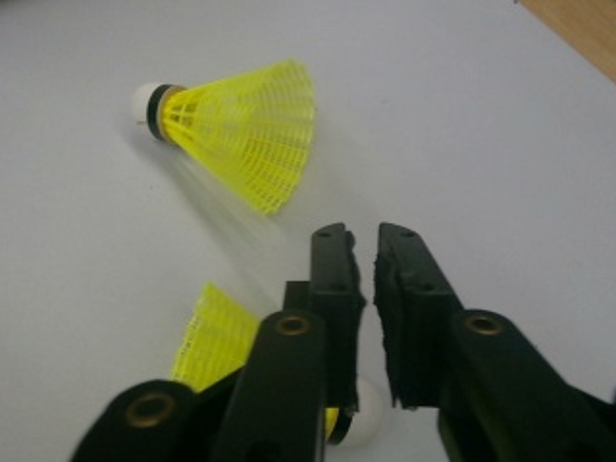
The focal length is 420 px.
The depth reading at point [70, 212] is 192 mm.
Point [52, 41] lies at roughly 223 mm from the camera.
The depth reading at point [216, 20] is 238 mm.
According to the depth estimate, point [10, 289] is 179 mm from the camera.
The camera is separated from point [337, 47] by 239 mm.
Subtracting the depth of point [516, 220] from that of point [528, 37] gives 45 mm.
